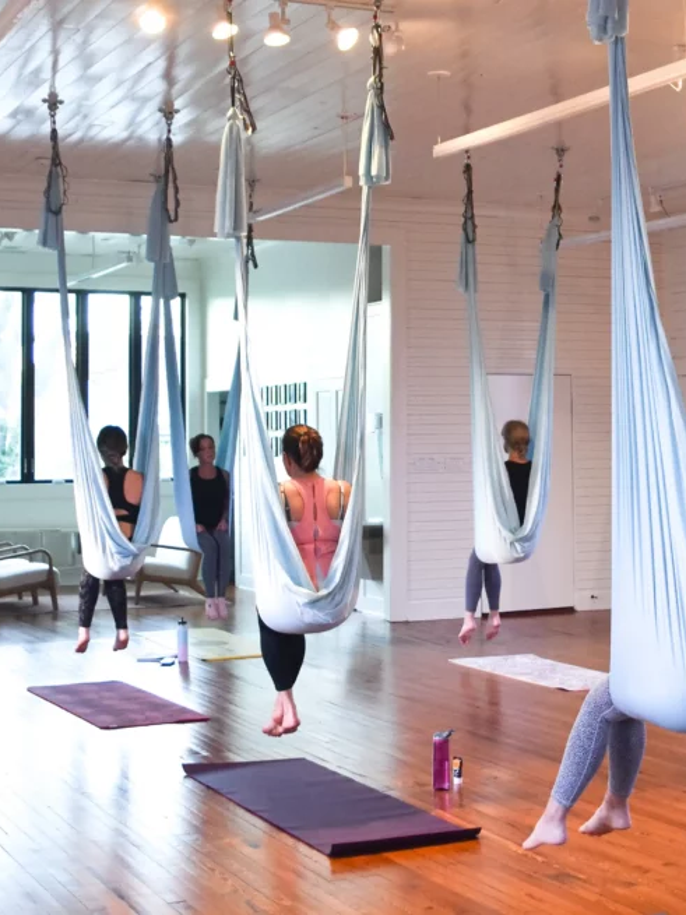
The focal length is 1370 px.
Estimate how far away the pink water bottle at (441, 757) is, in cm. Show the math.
Edge pixels: (443, 731), (441, 792)
Real size ≈ 24.5 cm
Apparent size = √((443 − 441)² + (792 − 731)²) = 61 px
Distance = focal length × real size / apparent size = 1370 × 24.5 / 61 = 550.2 cm
